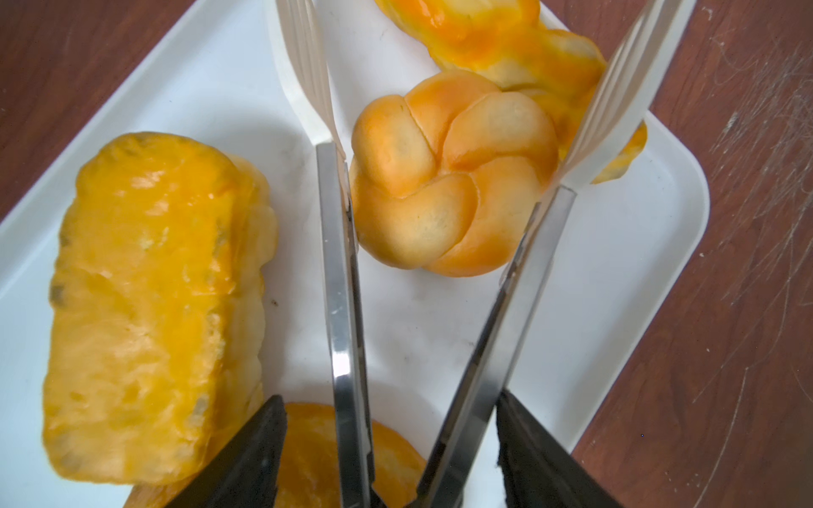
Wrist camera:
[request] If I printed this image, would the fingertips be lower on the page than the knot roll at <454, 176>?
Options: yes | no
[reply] yes
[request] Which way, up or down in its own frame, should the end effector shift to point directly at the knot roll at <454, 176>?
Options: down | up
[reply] up
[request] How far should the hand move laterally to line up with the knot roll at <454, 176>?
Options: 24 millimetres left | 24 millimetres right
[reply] 24 millimetres right
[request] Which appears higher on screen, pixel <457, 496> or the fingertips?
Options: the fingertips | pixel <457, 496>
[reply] the fingertips
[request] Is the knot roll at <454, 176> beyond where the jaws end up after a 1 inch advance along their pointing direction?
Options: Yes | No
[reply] Yes
